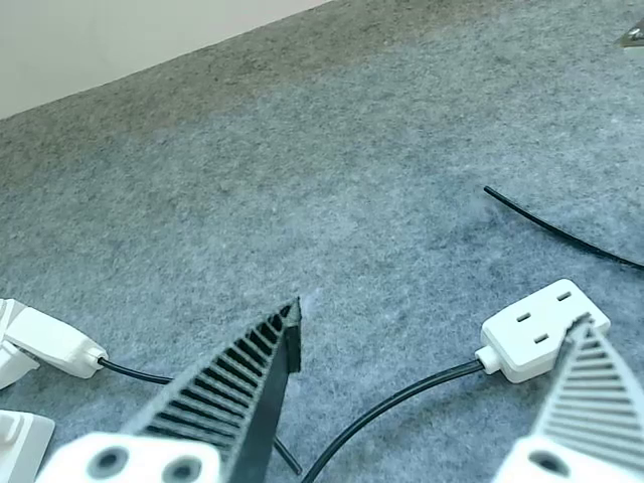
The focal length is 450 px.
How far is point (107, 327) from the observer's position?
0.27 metres

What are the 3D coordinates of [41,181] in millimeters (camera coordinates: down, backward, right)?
(-48, -350, -214)

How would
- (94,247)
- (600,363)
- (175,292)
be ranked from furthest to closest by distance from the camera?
(94,247)
(175,292)
(600,363)

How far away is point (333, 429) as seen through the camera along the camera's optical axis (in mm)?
208

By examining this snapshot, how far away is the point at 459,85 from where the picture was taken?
0.988ft

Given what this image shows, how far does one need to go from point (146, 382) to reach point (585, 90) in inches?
11.94

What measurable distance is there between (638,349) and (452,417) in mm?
85

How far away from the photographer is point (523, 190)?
24.9cm

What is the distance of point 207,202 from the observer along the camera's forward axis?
29.8 cm

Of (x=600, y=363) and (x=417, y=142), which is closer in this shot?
(x=600, y=363)

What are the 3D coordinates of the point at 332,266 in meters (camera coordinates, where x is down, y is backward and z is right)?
(0.012, -0.251, 0.006)

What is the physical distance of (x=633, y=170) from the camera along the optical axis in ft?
0.79

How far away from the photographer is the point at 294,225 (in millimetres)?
272

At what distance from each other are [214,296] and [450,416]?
139 mm

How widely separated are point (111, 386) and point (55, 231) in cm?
13.3

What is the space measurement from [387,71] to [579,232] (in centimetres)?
17.1

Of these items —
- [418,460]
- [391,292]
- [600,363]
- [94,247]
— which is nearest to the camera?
[600,363]

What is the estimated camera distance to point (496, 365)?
203mm

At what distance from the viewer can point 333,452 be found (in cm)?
19.9

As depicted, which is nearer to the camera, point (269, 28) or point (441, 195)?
point (441, 195)

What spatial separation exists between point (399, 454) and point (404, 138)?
183 millimetres

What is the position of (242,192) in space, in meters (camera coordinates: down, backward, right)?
(-0.034, -0.296, -0.052)
